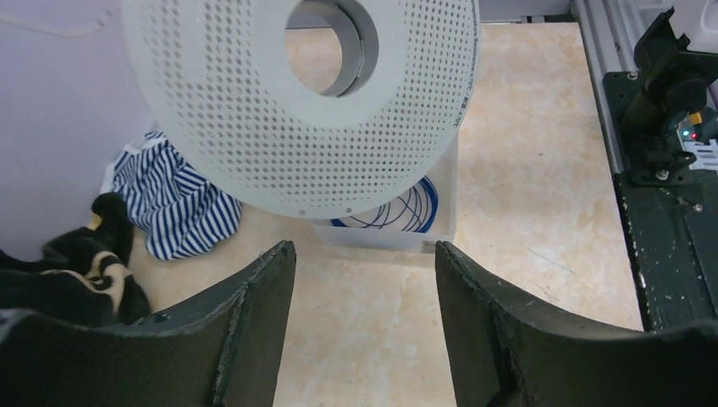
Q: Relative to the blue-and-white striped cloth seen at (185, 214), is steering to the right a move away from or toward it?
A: Away from.
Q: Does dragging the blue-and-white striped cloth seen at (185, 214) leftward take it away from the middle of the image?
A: Yes.
